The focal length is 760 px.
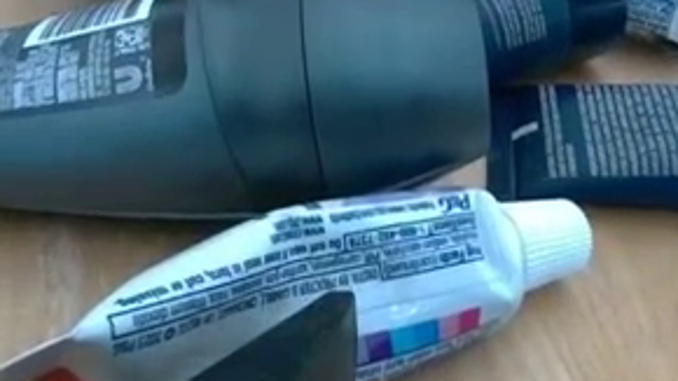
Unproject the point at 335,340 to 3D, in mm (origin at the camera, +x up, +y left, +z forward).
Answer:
(-18, 0, 92)

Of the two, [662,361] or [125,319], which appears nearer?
[125,319]

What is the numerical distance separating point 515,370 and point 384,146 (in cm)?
4.8

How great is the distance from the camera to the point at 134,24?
138 millimetres

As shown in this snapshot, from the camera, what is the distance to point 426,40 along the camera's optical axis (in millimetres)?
134

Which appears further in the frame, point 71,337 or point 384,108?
point 384,108

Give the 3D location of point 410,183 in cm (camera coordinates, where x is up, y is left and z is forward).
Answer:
(0.1, -1.4, 14.1)

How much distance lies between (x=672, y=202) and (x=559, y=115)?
3.3cm

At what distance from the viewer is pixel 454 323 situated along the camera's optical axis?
121 mm

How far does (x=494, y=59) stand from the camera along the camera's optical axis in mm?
187

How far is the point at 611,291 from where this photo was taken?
155mm

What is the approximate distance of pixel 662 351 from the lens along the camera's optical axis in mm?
144

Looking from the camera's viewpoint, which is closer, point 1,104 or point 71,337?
point 71,337

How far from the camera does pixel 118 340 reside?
0.361 feet

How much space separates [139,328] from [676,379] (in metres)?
0.098

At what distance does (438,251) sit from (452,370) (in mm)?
28

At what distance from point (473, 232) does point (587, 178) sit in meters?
0.050

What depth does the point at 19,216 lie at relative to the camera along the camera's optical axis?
15.3 cm

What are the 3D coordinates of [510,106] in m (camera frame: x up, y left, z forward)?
(0.020, -0.042, 0.182)

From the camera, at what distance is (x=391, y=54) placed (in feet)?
0.434

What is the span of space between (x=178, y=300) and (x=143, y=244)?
1.62 inches
